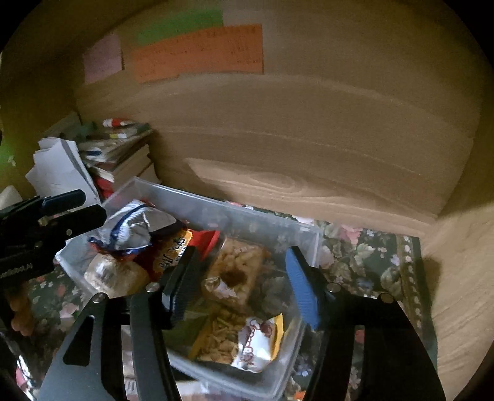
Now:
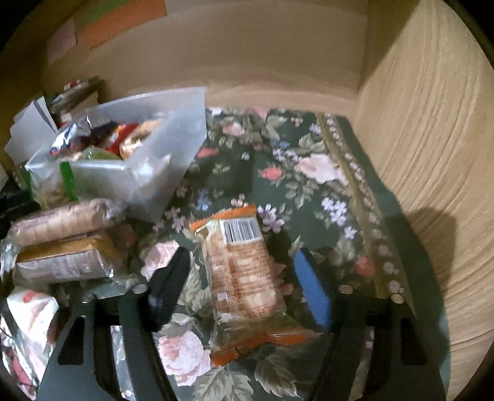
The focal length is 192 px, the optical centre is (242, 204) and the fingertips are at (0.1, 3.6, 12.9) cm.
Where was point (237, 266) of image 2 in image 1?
out of view
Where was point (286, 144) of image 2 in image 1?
[370, 284]
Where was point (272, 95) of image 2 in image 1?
[362, 212]
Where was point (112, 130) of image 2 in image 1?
[178, 236]
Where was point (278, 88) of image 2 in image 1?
[372, 207]
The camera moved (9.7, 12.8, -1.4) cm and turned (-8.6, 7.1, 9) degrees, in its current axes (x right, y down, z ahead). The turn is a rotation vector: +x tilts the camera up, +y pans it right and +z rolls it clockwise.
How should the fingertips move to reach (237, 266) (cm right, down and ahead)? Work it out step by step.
Match in image 1: out of view, so can't triangulate
Depth: about 10.6 cm
Right of the camera: about -0.3 cm
Down from the camera: about 3.6 cm
Offset = (right, down, depth) - fingertips = (-0.3, 3.6, 10.6) - (0.1, 3.6, 12.9) = (-0.4, 0.0, -2.3) cm
Between the fingers? yes
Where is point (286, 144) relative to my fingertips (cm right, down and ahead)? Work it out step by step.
Match in image 1: (370, 284)
Lens distortion: too large to triangulate
Depth: about 23.2 cm
Right of the camera: about 5.6 cm
Down from the camera: about -7.8 cm
Offset = (right, down, depth) - fingertips = (5.6, -7.8, 23.2) - (0.1, 3.6, 12.9) = (5.5, -11.4, 10.3) cm
Between the fingers? no
